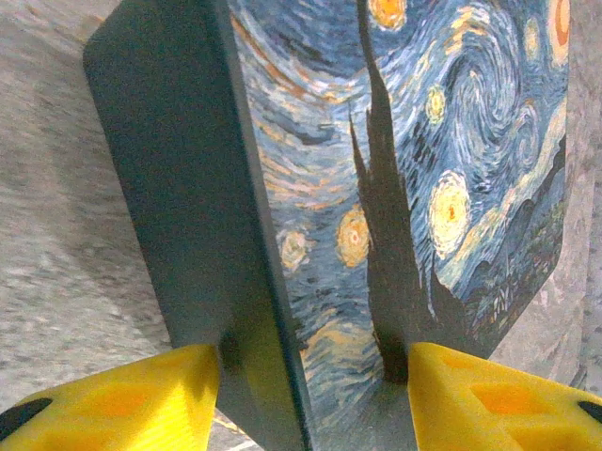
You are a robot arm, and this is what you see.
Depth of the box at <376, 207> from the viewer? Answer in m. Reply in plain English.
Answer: The distance from the camera to the box at <376, 207> is 0.079 m.
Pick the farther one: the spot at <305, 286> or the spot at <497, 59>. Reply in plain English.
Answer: In terms of distance to the camera, between the spot at <305, 286> and the spot at <497, 59> the larger belongs to the spot at <497, 59>.
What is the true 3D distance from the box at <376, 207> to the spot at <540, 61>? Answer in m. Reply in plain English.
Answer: Taking depth into account, the box at <376, 207> and the spot at <540, 61> are 0.111 m apart.
